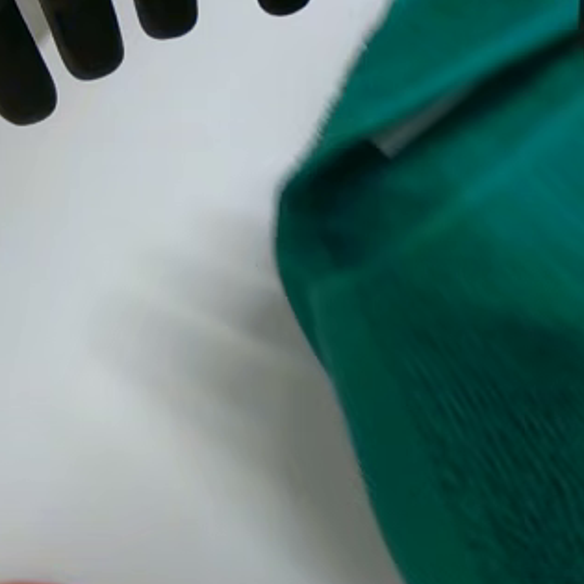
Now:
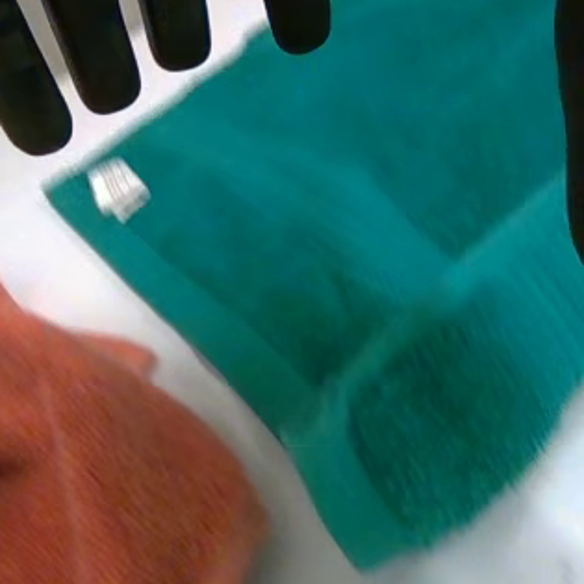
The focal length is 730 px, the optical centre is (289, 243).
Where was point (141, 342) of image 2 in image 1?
[44, 573]
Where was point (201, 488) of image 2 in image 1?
out of view
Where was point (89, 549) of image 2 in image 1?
out of view
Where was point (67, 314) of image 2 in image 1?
out of view
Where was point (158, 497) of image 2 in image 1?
out of view
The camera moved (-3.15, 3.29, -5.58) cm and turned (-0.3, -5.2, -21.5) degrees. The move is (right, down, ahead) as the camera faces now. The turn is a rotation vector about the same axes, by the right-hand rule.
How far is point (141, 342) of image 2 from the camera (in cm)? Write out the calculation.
Match in image 1: (44, 573)
Lens distortion: small
With the camera's turn undone = (44, 573) rotated by (0.3, 5.2, 21.5) degrees = (16, 461)
Disparity in x = 16 - 141 = -125 px
Pixels from centre = 16 - 289 = -273 px
Depth = (focal length · move right - pixels from centre · move ahead) / disparity = (730 · (-3.15) - (-273) · (-5.58)) / (-125) = (-2299.5 - 1523.34) / (-125) = -3822.84 / (-125) = 30.6 cm
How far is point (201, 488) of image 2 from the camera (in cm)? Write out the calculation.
Match in image 1: out of view, so can't triangulate
Estimated depth ≈ 20.9 cm
